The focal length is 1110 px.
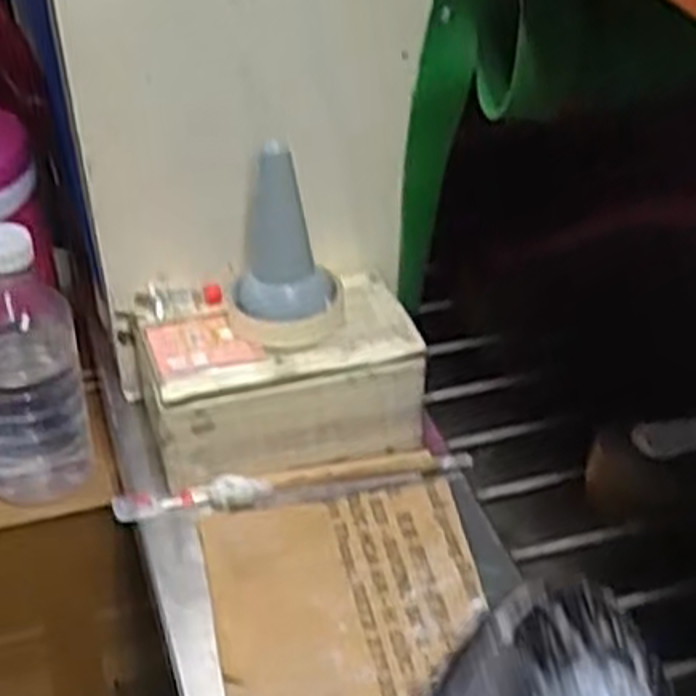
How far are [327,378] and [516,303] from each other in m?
0.378

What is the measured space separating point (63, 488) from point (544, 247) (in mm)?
498

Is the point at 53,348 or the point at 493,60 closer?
the point at 493,60

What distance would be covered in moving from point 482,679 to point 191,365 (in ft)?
1.830

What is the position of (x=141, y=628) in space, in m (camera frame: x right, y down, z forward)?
(-0.202, 0.273, 1.051)

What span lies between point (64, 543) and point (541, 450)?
16.05 inches

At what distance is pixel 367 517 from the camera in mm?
772

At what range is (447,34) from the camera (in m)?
0.797

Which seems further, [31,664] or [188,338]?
[31,664]

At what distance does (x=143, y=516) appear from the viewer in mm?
774

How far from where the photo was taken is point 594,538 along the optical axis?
0.851 m

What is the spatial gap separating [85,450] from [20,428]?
0.190ft

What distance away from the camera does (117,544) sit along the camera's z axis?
0.953 meters

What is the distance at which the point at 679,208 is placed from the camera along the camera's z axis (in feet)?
3.584

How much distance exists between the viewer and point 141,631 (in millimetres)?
1053

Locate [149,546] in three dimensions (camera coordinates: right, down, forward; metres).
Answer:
(-0.140, 0.140, 0.766)

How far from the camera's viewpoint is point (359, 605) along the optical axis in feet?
2.362

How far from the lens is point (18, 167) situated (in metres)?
0.906

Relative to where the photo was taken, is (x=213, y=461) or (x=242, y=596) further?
(x=213, y=461)

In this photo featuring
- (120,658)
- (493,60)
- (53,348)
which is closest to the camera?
(493,60)

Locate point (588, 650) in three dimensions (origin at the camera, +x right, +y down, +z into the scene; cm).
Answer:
(6.2, 7.8, 28.2)

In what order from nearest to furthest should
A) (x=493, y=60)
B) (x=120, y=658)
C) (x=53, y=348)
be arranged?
1. (x=493, y=60)
2. (x=53, y=348)
3. (x=120, y=658)

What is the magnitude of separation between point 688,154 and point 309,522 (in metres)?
0.530
